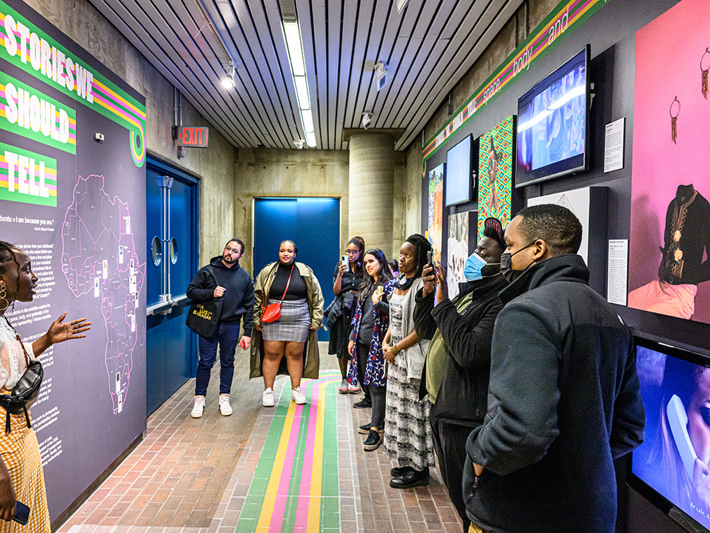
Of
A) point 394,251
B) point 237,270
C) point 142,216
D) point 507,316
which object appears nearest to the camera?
point 507,316

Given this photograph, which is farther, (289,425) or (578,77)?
(289,425)

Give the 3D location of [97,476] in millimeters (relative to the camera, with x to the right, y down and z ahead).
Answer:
(-1766, 1441, 3220)

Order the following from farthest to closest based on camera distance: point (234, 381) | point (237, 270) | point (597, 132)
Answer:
point (234, 381) → point (237, 270) → point (597, 132)

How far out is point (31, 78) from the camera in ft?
8.17

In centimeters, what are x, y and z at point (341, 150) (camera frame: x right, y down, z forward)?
(-26, -223, 931)

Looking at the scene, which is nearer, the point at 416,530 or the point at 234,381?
the point at 416,530

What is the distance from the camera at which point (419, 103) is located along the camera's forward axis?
20.4ft

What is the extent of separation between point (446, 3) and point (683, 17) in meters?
2.01

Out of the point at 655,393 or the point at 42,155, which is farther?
the point at 42,155

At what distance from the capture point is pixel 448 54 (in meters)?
4.55

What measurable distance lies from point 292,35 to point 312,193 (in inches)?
208

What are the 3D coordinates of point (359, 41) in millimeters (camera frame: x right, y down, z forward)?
(33, -1964, 4240)

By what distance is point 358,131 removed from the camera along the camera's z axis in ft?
25.4

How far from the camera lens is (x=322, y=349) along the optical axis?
8.42 m

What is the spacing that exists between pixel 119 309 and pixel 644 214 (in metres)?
3.44

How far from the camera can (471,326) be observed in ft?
7.03

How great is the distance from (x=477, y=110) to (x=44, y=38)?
11.6ft

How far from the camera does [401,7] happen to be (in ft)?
10.2

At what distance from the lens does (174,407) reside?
503 cm

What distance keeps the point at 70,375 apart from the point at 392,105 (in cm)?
488

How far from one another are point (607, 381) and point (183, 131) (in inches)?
199

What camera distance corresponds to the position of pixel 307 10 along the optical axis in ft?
12.0
